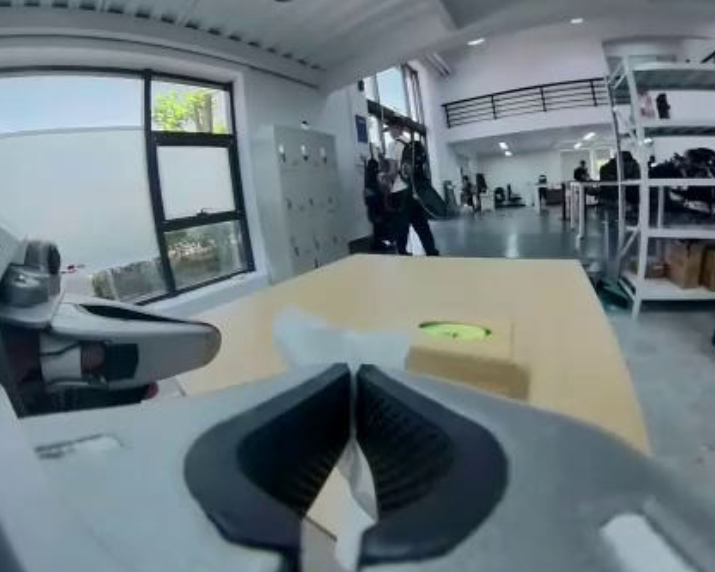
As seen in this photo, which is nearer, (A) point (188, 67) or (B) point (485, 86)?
(A) point (188, 67)

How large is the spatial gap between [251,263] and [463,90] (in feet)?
15.86

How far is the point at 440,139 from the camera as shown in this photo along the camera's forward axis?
4.53 meters

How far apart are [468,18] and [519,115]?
2728 millimetres

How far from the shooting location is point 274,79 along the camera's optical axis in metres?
2.37

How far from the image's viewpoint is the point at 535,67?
301.9 cm

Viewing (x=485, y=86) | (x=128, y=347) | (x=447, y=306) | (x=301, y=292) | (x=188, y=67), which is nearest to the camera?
(x=128, y=347)

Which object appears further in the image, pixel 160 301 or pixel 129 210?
pixel 160 301

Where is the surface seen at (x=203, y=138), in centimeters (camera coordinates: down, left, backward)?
(-145.1, 158.1, -215.4)

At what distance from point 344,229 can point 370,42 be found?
2252 millimetres

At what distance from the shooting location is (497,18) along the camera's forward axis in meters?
1.51

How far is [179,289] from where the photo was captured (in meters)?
2.28

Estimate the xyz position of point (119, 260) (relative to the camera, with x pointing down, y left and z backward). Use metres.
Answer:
(-0.147, 2.048, -1.793)

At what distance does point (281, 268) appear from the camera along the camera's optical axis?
2.53m

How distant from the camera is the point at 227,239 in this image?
2667 mm

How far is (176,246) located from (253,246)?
2.724ft

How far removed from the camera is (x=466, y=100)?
12.942 feet

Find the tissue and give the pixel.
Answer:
(318, 340)

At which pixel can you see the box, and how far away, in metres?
(463,359), 0.313 metres
